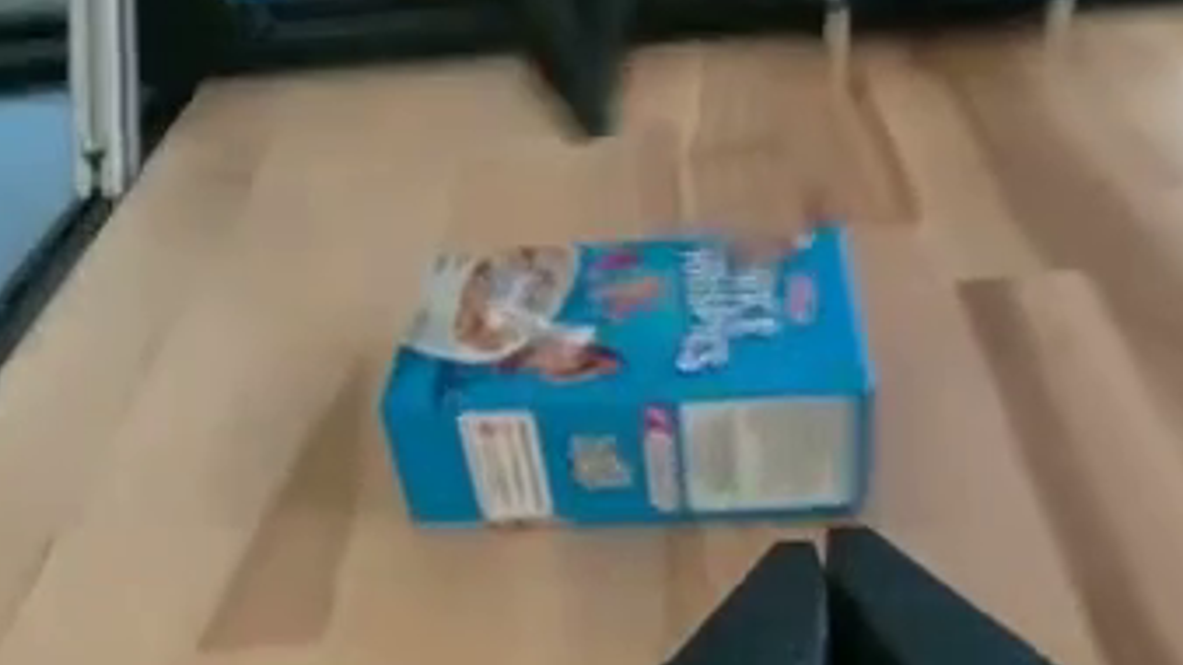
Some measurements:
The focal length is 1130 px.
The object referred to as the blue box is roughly 4.7 inches long.
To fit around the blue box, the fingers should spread 3.0 inches.
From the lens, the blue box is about 10.9 inches away.
